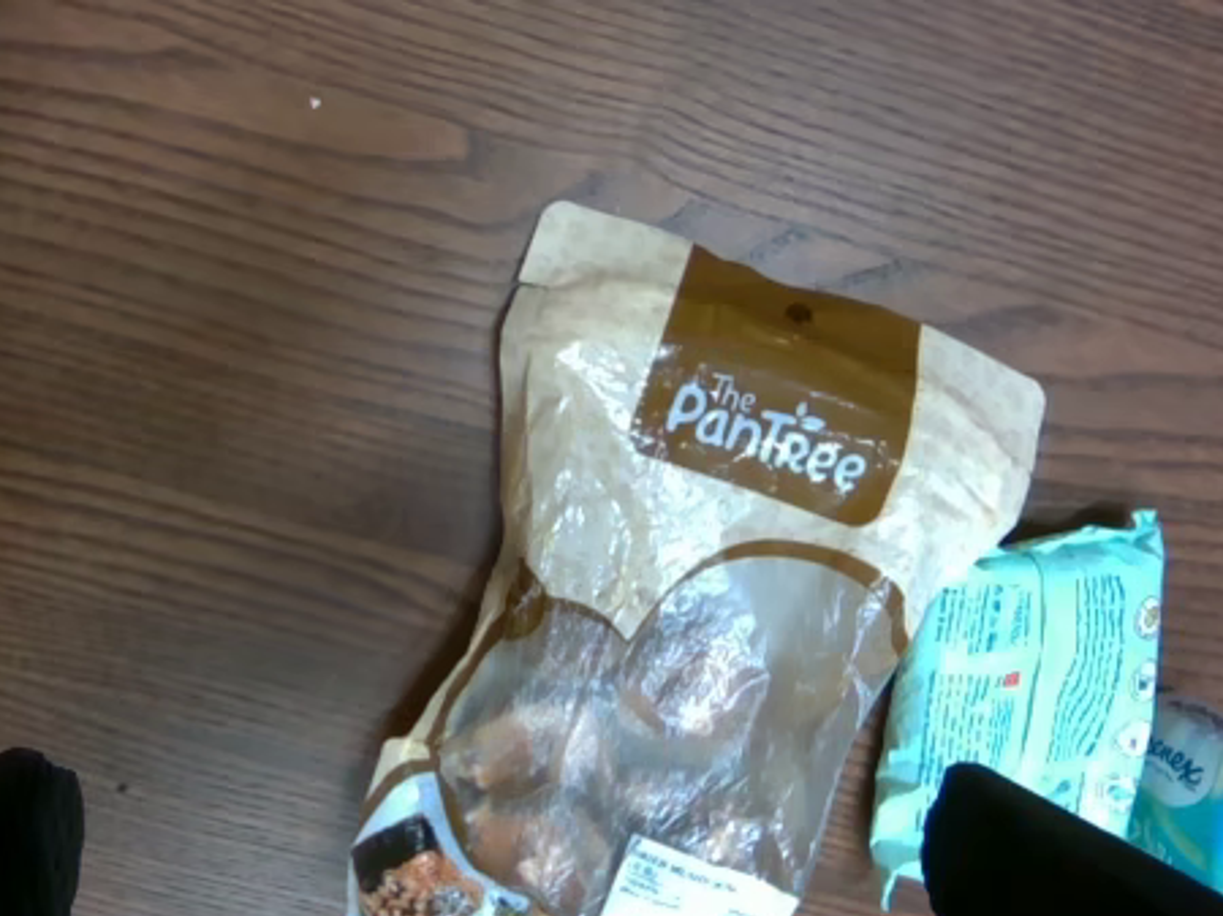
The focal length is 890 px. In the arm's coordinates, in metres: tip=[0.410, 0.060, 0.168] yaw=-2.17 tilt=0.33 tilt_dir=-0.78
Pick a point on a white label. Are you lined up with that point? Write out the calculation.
White label: at (691, 914)
Going straight down, the gripper lands at: (454, 528)
Gap right in the image ≈ 0.066 m
Gap up in the image ≈ -0.106 m
Image right, in the arm's axes = (cos(yaw), sin(yaw)) = (cos(-2.17), sin(-2.17)) = (-0.564, -0.826)
Image up, in the arm's axes = (-sin(yaw), cos(yaw)) = (0.826, -0.564)
Move = gap right × image right + gap up × image up = 0.066 × (-0.564, -0.826) + (-0.106) × (0.826, -0.564) = (-0.125, 0.005) m
New position = tip + move = (0.410, 0.060) + (-0.125, 0.005) = (0.285, 0.065) m
Length of the move = √((-0.125)² + 0.005²) = 0.125 m
Lined up (within 0.02 m)? 0.125 ≥ 0.02, so no
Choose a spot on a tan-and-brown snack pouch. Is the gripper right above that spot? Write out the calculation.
Tan-and-brown snack pouch: at (770, 447)
Going straight down, the gripper lands at: (454, 528)
Gap right in the image ≈ 0.082 m
Gap up in the image ≈ 0.027 m
Image right, in the arm's axes = (cos(yaw), sin(yaw)) = (cos(-2.17), sin(-2.17)) = (-0.564, -0.826)
Image up, in the arm's axes = (-sin(yaw), cos(yaw)) = (0.826, -0.564)
Move = gap right × image right + gap up × image up = 0.082 × (-0.564, -0.826) + 0.027 × (0.826, -0.564) = (-0.024, -0.083) m
New position = tip + move = (0.410, 0.060) + (-0.024, -0.083) = (0.386, -0.023) m
Length of the move = √((-0.024)² + (-0.083)²) = 0.086 m
Lined up (within 0.02 m)? 0.086 ≥ 0.02, so no
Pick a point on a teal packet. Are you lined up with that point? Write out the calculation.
Teal packet: at (1028, 667)
Going straight down, the gripper lands at: (454, 528)
Gap right in the image ≈ 0.166 m
Gap up in the image ≈ -0.037 m
Image right, in the arm's axes = (cos(yaw), sin(yaw)) = (cos(-2.17), sin(-2.17)) = (-0.564, -0.826)
Image up, in the arm's axes = (-sin(yaw), cos(yaw)) = (0.826, -0.564)
Move = gap right × image right + gap up × image up = 0.166 × (-0.564, -0.826) + (-0.037) × (0.826, -0.564) = (-0.124, -0.116) m
New position = tip + move = (0.410, 0.060) + (-0.124, -0.116) = (0.286, -0.056) m
Length of the move = √((-0.124)² + (-0.116)²) = 0.170 m
Lined up (within 0.02 m)? 0.170 ≥ 0.02, so no
